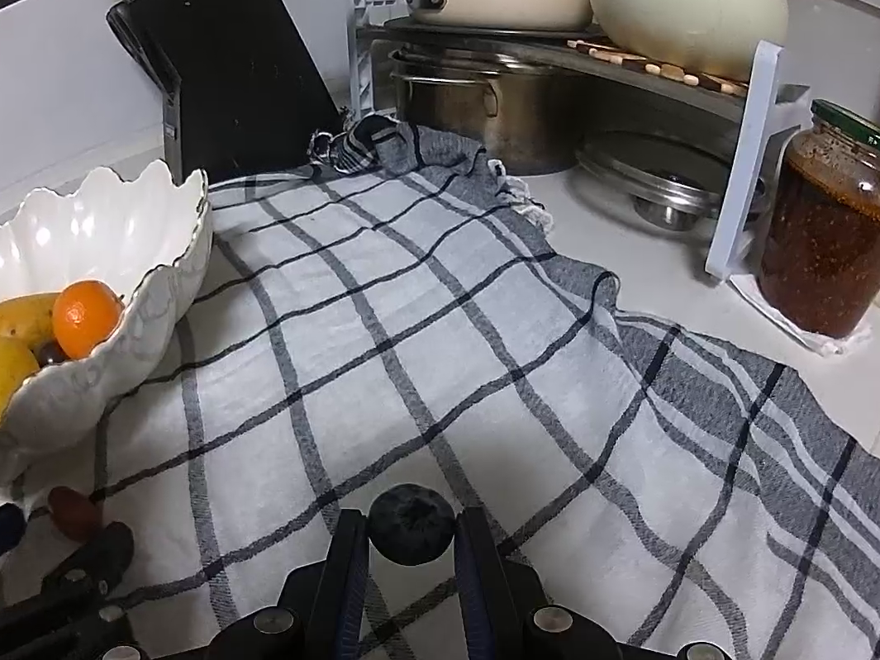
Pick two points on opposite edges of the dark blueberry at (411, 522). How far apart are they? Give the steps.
Actual size ~ 2.0 cm
Edge pixels: (398, 563), (423, 486)
Size in the image = sqrt((423 - 398)**2 + (563 - 486)**2) = 81 px
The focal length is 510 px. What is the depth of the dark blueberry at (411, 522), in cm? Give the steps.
Depth = focal length * actual size / size in the image = 510 * 2.0 / 81 = 12.6 cm
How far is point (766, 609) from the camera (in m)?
0.143
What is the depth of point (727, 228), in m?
0.256
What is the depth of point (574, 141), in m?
0.420
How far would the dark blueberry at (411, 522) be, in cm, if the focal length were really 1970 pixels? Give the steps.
Depth = focal length * actual size / size in the image = 1970 * 2.0 / 81 = 48.6 cm
